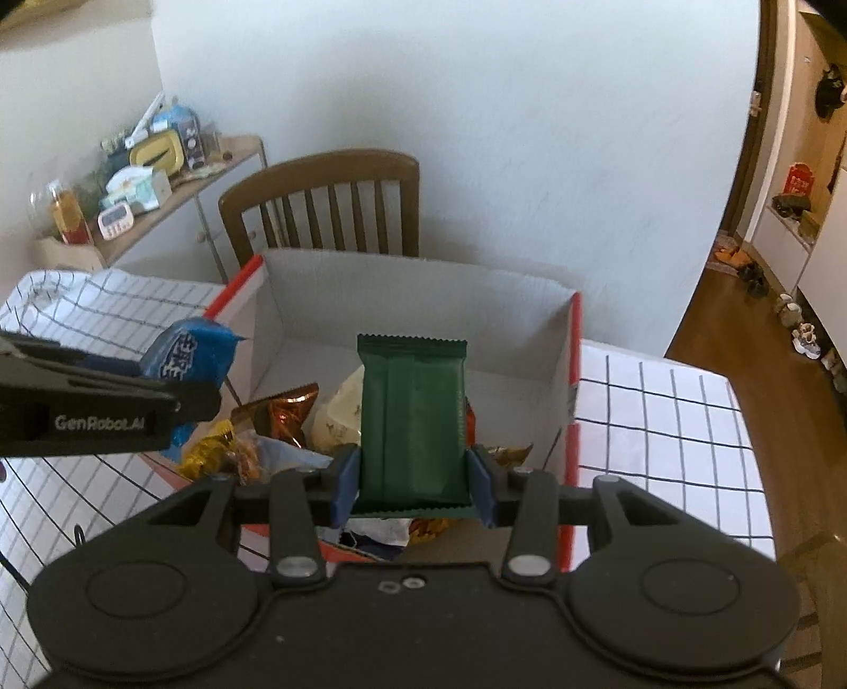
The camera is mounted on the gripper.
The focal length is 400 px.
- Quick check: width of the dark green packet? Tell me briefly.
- It's about 4 cm across.
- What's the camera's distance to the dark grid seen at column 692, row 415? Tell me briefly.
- I'd say 31 cm.
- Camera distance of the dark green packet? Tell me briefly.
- It's 16 cm away.
